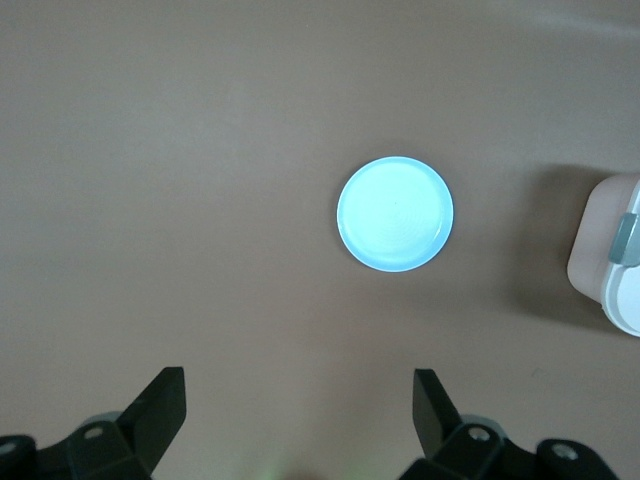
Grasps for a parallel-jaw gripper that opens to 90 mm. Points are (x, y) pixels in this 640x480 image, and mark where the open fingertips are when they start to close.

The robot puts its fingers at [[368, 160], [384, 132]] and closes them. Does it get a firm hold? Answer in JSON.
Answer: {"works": false, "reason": "finger_hits_object"}

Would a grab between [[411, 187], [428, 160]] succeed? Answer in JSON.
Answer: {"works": true}

